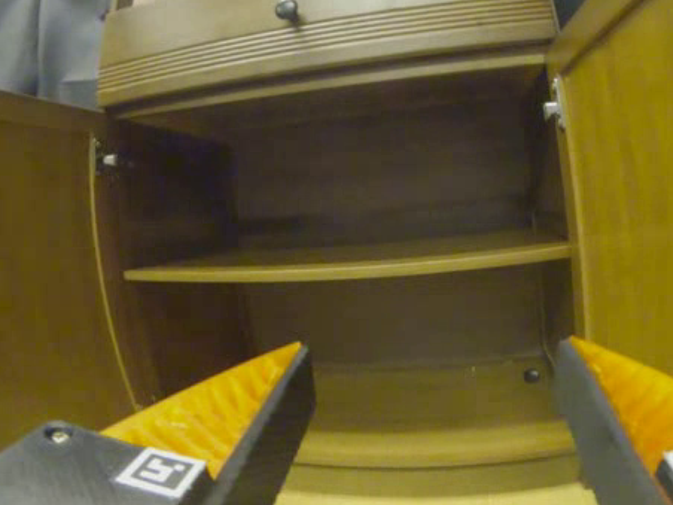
### What's the as-the-crow-flies distance from the surface at column 606, row 81 to the surface at column 146, row 180 in centimeters? Number only.
57.0

### Find the distance between the surface at column 606, row 81 and the camera. Measure in centimeters. Number only.
27.5

### Is the distance from the camera to the surface at column 444, row 481 greater than the distance to the surface at column 410, row 32? Answer yes or no.
Yes

### Quick sanity check: the surface at column 408, row 402 more than 40 cm out from the camera? Answer yes or no.
Yes

### Which one is more distant from the lens: the surface at column 609, row 280 or the surface at column 146, row 180?
surface at column 146, row 180

### How far off is the surface at column 347, row 462 from whoever took this picture in centimeters? Number only.
62.2

